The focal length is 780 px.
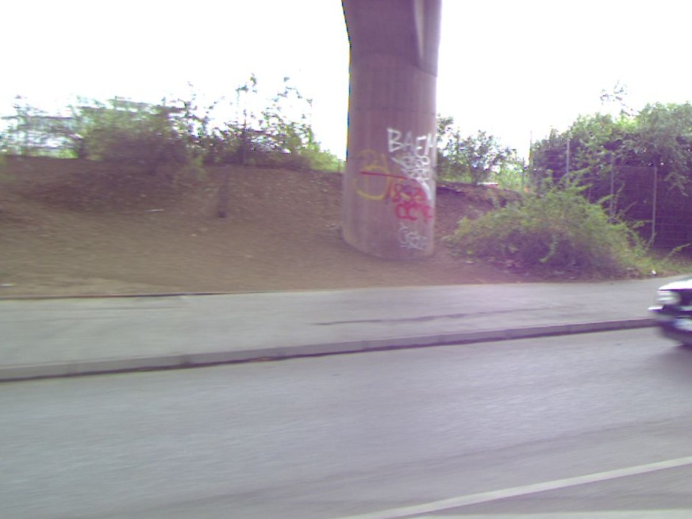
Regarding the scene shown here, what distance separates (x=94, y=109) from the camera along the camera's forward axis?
2115cm

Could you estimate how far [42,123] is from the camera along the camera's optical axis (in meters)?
21.3

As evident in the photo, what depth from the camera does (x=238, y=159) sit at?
21.6m

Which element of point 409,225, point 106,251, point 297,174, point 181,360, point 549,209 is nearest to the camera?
point 181,360

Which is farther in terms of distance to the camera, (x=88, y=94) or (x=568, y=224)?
(x=88, y=94)

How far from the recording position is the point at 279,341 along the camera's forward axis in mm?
9064

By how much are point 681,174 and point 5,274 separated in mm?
16330

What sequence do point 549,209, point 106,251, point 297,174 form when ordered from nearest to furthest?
point 106,251, point 549,209, point 297,174

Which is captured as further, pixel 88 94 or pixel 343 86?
pixel 88 94

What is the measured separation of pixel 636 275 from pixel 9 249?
38.2 feet

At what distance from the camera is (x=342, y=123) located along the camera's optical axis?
17020mm

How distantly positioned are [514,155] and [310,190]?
21.3 feet

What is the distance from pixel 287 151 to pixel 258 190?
2.99 m

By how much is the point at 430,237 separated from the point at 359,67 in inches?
156

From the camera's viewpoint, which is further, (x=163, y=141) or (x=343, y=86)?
(x=163, y=141)

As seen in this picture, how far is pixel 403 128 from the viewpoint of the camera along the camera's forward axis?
53.7 feet

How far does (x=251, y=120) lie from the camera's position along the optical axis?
21.7m

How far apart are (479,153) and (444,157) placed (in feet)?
3.34

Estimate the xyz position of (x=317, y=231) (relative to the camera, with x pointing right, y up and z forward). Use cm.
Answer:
(-54, 60, 1729)

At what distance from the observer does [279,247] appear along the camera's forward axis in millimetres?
15855

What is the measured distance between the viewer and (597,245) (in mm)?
16089

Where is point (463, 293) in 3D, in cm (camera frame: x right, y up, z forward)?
(192, -53, 1267)

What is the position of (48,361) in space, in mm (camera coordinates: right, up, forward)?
(-2732, -918, 8226)
